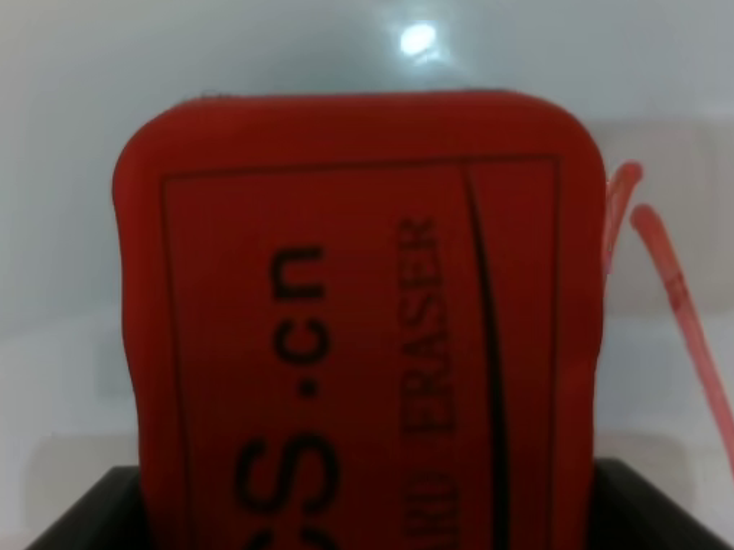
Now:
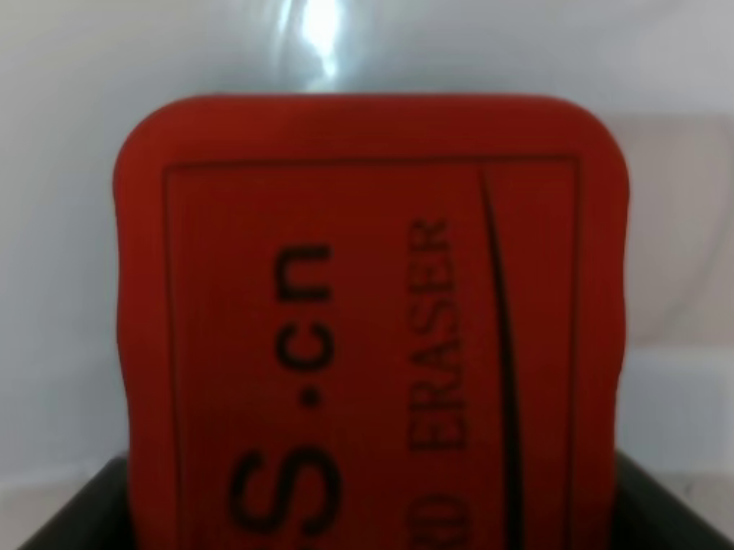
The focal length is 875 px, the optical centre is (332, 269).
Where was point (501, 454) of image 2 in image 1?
moved
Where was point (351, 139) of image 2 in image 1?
moved
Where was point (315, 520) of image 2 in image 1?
moved
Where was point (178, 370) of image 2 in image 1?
moved
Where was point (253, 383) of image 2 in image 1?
moved
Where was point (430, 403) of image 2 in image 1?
moved
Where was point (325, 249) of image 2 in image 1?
moved
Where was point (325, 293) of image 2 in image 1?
moved
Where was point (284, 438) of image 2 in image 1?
moved
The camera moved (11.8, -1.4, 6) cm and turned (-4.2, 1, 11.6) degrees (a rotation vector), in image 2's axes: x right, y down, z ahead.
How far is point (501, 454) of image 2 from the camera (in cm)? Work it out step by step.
Same point in image 1: it moved, so can't triangulate
Depth by eye ~ 8.6 cm
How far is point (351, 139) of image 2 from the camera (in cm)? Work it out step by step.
Same point in image 1: it moved, so can't triangulate
Depth by eye ~ 8.2 cm
